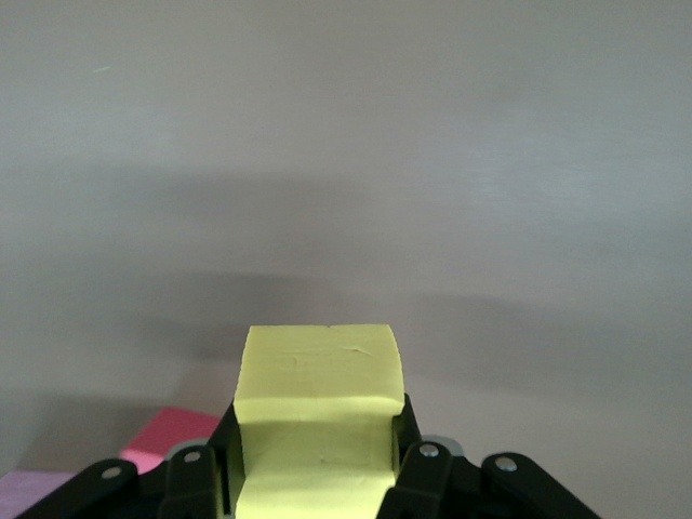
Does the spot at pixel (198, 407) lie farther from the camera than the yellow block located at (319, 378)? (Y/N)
Y.
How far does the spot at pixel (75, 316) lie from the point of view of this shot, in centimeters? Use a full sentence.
Seen from the camera, the spot at pixel (75, 316) lies at a depth of 33.5 centimeters.
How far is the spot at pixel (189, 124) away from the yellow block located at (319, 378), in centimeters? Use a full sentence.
The estimated distance from the yellow block located at (319, 378) to the spot at pixel (189, 124) is 24.1 centimeters.
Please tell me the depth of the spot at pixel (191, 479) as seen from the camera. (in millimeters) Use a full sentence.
The depth of the spot at pixel (191, 479) is 103 millimeters.
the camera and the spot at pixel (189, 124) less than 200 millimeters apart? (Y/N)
N.
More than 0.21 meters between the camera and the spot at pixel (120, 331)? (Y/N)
Y.
